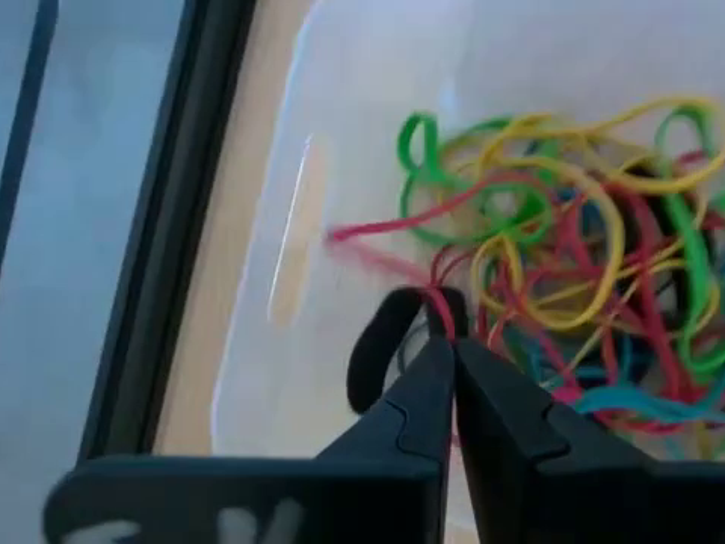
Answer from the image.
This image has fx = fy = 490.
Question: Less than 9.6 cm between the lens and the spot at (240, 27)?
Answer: No.

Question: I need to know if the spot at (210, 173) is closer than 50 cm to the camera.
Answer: Yes.

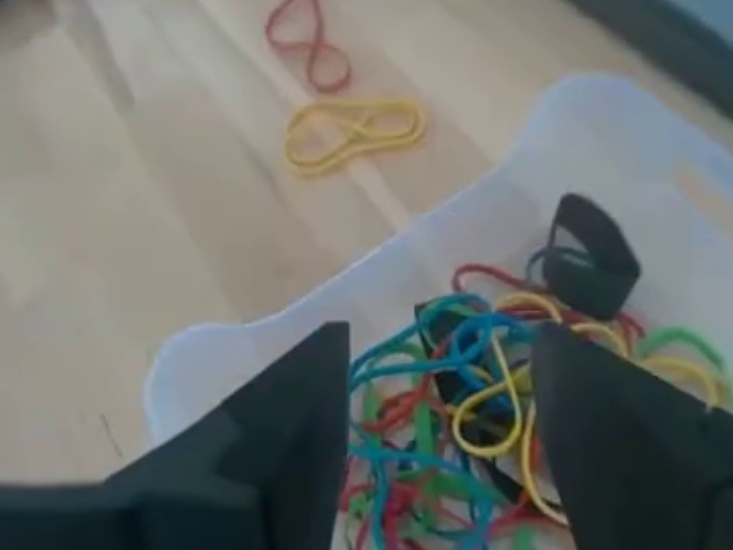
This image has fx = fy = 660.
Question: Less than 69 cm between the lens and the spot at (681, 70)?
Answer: Yes.

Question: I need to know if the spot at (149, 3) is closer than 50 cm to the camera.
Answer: Yes.

